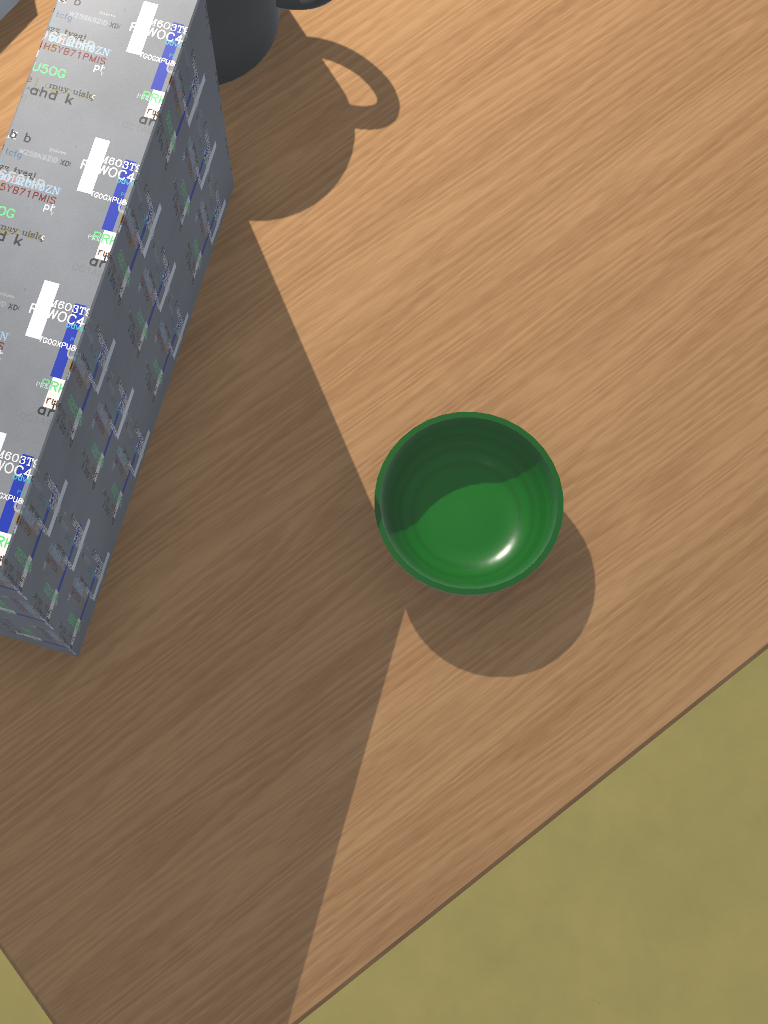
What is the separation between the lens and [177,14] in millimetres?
730

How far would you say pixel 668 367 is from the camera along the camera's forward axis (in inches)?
35.40

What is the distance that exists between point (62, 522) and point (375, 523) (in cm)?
18.7

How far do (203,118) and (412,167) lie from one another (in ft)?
0.52

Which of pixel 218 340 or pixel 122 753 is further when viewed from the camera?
pixel 218 340

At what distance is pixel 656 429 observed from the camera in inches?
35.06

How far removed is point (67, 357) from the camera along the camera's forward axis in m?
0.69

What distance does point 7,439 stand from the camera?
0.68m

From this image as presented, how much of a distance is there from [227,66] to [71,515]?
0.962ft

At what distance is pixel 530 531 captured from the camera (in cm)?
86.6

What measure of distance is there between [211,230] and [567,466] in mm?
219

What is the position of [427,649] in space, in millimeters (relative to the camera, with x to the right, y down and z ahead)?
(22, 68, 859)

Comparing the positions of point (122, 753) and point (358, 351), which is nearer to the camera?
point (122, 753)

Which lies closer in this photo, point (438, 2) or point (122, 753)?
point (122, 753)

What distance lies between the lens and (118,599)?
0.86 metres

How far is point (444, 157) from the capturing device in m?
0.93

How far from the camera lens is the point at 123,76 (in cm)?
72.2

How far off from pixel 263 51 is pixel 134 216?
0.25 metres

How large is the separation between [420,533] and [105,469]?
0.543ft

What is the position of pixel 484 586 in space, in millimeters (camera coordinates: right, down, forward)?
(49, 36, 848)

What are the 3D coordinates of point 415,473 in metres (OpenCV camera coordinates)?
(0.016, -0.019, 0.873)
